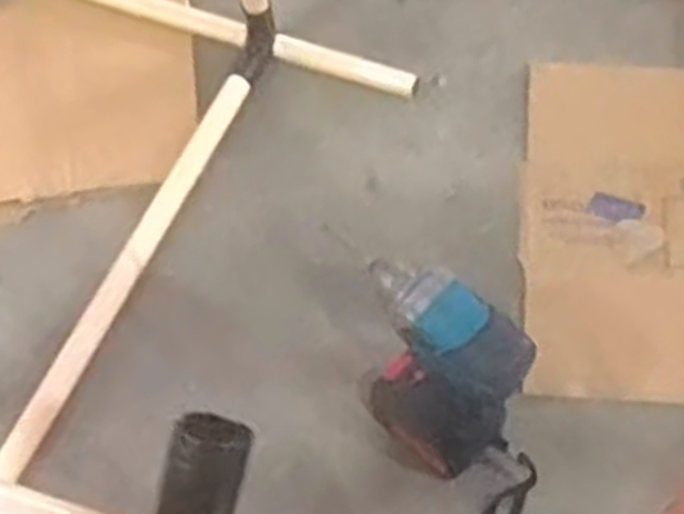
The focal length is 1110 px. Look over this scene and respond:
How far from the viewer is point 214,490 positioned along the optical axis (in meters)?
0.455

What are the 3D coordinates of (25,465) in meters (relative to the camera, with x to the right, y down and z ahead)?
(-0.276, 0.183, 1.009)

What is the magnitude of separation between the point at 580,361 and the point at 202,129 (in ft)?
1.527

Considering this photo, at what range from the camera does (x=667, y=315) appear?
1.076 meters

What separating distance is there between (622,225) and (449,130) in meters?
0.212

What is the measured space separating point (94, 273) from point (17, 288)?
7.6 centimetres

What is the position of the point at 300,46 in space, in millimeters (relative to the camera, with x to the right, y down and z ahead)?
(-45, -234, 1240)

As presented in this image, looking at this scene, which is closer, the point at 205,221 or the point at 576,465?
the point at 576,465

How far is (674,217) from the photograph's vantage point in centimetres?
112.2

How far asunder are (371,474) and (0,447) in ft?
1.090

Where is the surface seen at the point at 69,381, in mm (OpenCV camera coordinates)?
(-253, 116, 1067)

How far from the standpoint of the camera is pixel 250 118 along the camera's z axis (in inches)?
47.64

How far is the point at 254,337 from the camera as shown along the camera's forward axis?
108.3 cm

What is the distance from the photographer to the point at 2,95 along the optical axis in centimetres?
125.6

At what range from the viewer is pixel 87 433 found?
3.393ft

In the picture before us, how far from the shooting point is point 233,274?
3.691 ft

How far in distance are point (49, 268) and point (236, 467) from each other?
73.5cm

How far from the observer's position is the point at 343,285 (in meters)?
1.108

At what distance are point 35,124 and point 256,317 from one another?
34.4 cm
